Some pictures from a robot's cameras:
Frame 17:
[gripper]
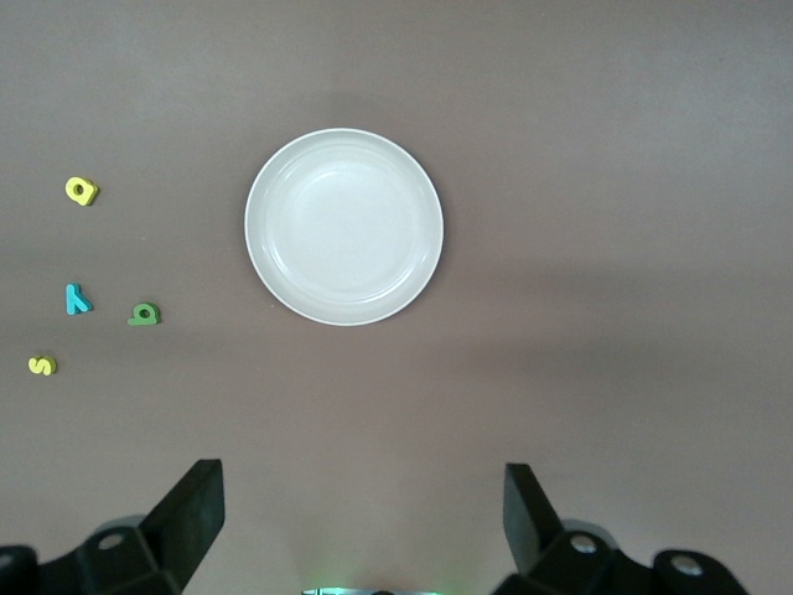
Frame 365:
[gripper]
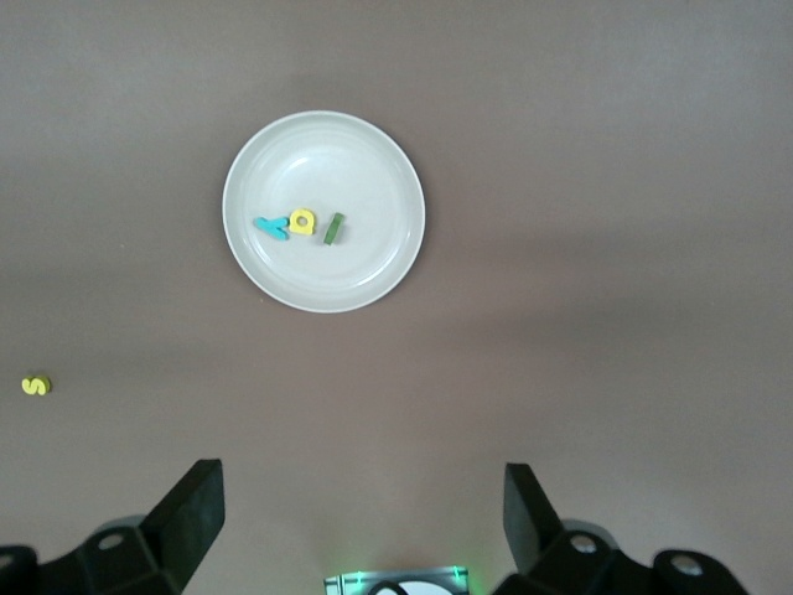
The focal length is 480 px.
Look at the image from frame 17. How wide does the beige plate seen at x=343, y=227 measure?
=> approximately 8 inches
